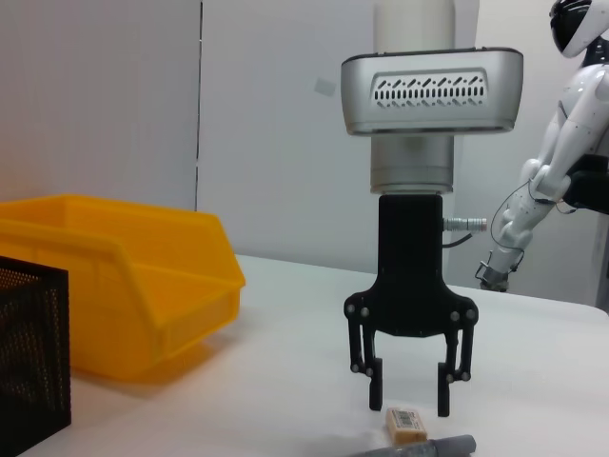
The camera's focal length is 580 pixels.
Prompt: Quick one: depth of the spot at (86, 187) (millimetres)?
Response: About 684 millimetres from the camera.

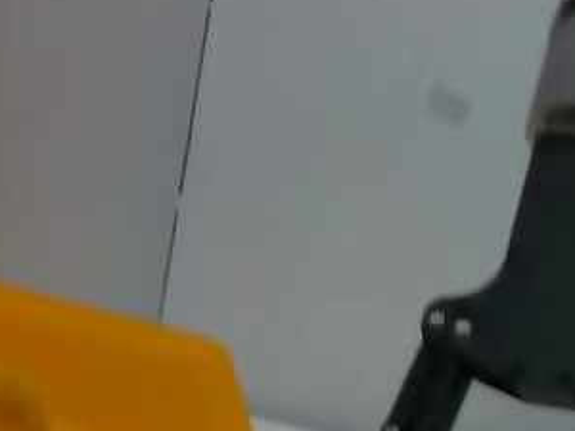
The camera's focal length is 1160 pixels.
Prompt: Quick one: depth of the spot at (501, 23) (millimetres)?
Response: About 864 millimetres from the camera.

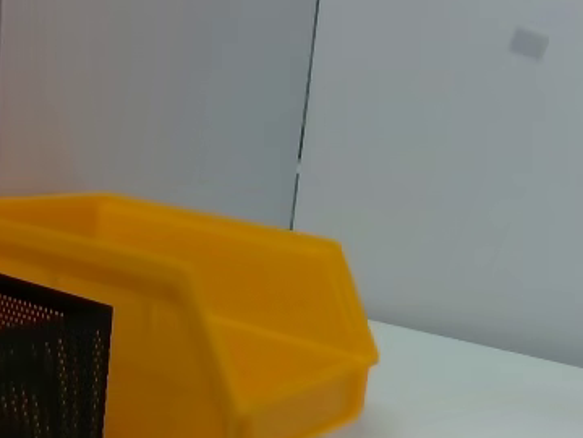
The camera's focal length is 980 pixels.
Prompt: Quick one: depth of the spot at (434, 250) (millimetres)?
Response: About 913 millimetres from the camera.

